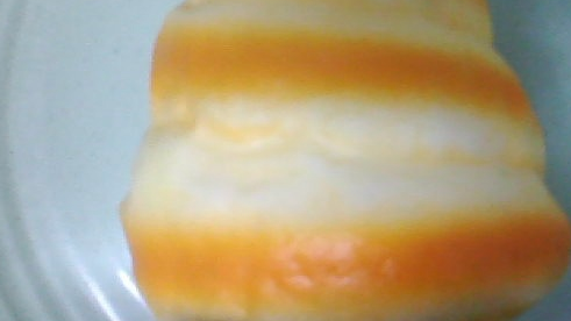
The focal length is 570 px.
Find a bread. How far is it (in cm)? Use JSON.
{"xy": [342, 216], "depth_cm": 7.7}
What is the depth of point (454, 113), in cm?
8.2
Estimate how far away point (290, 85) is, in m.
0.080
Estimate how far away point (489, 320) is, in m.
0.086
